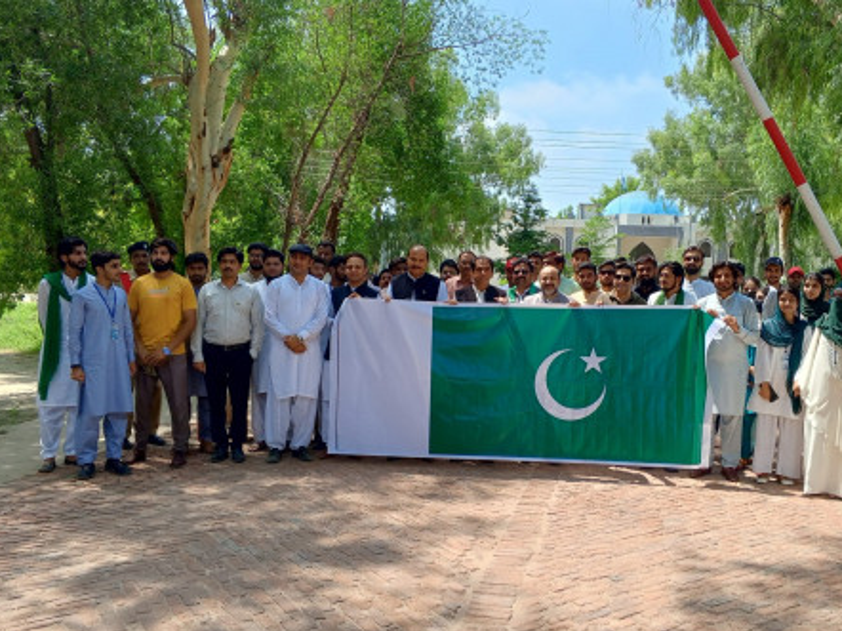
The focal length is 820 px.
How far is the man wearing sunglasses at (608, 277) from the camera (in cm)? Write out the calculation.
Opposite edges: (608, 260), (604, 293)
Actual size ≈ 32.3 cm
Apparent size = √((608 - 604)² + (293 - 260)²) = 33 px
Depth = focal length · actual size / apparent size = 820 · 32.3 / 33 = 802.6 cm
